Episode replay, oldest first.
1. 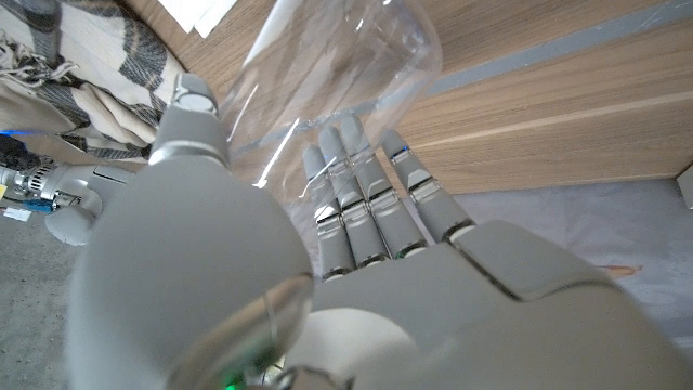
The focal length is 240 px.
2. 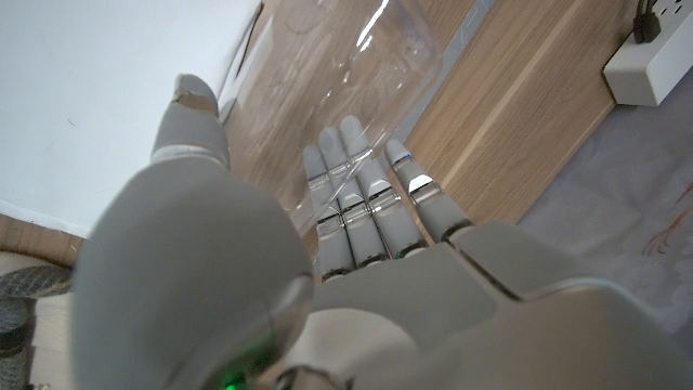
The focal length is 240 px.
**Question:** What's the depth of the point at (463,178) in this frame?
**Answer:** ~0.339 meters.

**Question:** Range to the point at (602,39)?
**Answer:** ~0.310 meters.

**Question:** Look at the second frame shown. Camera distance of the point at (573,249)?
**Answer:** ~0.327 meters.

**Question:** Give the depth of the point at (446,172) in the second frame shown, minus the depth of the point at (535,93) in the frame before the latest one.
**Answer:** 0.070 meters.

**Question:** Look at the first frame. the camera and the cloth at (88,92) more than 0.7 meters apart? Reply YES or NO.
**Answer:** NO.

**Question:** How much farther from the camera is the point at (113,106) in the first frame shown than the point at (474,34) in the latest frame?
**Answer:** 0.100 meters.

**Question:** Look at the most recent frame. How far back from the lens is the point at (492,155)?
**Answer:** ~0.337 meters.

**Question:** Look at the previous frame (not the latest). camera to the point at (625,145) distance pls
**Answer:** ~0.301 meters.

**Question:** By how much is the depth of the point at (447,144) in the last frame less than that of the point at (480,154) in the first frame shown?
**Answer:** 0.051 meters.

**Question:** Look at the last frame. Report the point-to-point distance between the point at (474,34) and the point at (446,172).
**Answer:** ~0.147 meters.

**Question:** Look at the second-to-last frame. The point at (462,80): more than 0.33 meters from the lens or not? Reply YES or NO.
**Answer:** NO.

